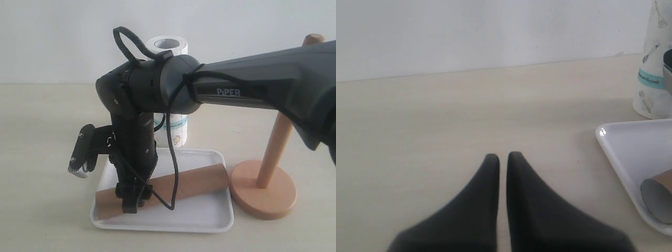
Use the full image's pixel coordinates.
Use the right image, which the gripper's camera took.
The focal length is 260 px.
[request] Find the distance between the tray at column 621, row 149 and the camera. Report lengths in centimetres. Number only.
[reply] 37.0
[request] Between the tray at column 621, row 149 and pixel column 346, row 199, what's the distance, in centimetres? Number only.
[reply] 37.2
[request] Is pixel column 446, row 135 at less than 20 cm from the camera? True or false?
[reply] False.
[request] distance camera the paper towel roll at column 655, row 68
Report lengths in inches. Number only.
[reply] 15.8
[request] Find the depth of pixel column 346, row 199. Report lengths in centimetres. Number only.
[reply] 32.6
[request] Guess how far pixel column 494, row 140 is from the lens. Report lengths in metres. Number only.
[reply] 0.407
